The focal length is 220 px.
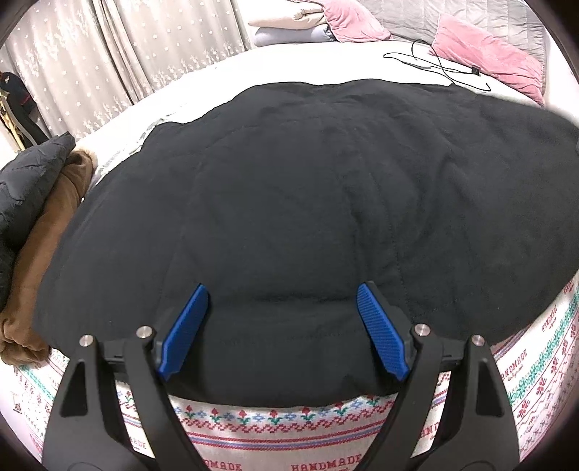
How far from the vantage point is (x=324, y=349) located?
8.9 cm

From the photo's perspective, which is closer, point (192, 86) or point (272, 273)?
point (272, 273)

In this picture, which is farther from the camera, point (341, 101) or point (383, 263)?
point (341, 101)

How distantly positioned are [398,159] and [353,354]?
0.450ft

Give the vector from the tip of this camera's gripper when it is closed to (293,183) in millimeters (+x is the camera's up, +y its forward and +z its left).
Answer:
(64, 18, -8)

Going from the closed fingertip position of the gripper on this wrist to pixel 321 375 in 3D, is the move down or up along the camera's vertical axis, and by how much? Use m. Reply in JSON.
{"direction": "down", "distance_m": 0.030}

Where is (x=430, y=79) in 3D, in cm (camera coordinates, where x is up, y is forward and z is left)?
(36.8, 36.6, -36.9)

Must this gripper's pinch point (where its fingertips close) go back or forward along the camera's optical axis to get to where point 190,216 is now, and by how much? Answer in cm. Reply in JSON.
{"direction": "forward", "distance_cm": 2.2}

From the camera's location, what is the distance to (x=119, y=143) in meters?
0.409

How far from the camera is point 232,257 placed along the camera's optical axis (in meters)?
0.123

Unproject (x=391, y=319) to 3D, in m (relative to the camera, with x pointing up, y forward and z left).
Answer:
(-0.036, 0.075, -0.044)

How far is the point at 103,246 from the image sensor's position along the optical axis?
145 millimetres

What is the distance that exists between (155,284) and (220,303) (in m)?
0.050

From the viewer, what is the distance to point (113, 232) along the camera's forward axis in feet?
0.502

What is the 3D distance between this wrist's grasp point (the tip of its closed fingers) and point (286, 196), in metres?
0.057

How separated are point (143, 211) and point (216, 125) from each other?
0.125m

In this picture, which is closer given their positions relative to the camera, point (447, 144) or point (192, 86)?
point (447, 144)

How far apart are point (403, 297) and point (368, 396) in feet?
0.177

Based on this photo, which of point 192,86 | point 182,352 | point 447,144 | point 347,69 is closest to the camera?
point 182,352

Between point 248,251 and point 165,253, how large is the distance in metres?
0.062

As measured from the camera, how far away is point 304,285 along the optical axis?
0.108m

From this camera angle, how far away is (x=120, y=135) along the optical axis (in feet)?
1.504

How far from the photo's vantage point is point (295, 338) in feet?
0.307

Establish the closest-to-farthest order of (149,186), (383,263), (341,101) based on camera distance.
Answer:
1. (383,263)
2. (149,186)
3. (341,101)

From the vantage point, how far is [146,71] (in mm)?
1281

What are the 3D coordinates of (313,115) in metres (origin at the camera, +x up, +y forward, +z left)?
(0.111, 0.199, -0.032)

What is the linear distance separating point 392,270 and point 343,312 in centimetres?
3.5
